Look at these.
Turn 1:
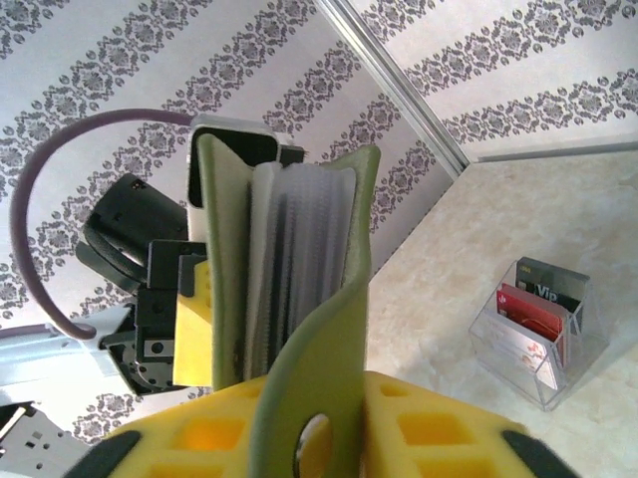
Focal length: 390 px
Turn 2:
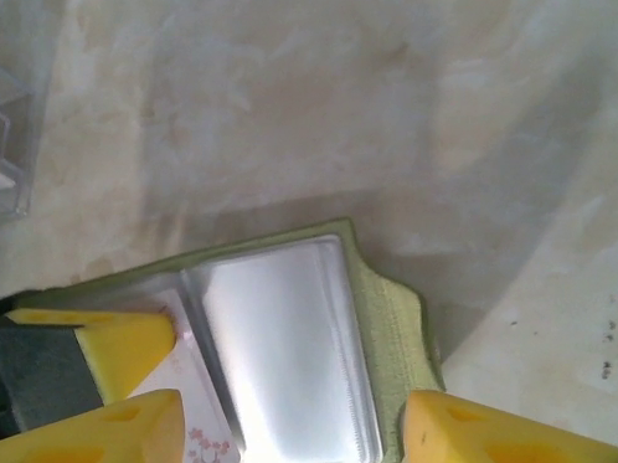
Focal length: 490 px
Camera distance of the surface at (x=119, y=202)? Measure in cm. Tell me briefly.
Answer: Its depth is about 29.5 centimetres.
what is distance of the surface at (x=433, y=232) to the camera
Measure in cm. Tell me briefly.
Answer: The surface at (x=433, y=232) sits about 20.9 centimetres away.
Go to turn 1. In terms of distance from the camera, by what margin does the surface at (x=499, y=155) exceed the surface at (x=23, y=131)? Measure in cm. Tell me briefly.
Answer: Around 15.5 centimetres deeper.
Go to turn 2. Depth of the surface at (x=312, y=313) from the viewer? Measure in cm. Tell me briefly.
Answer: I'd say 20.4 centimetres.
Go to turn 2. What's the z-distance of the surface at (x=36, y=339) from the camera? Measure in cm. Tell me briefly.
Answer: Approximately 17.2 centimetres.
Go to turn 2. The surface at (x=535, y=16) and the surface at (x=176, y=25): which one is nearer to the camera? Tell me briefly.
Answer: The surface at (x=535, y=16), it seems.
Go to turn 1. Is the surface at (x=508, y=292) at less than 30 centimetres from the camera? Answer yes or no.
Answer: no
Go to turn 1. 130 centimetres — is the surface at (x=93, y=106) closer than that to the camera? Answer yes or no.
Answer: yes
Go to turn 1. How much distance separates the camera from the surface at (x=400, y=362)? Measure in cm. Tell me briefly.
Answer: That's 57.2 centimetres.
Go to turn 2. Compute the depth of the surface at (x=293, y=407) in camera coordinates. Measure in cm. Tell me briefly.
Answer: The surface at (x=293, y=407) sits about 20.9 centimetres away.
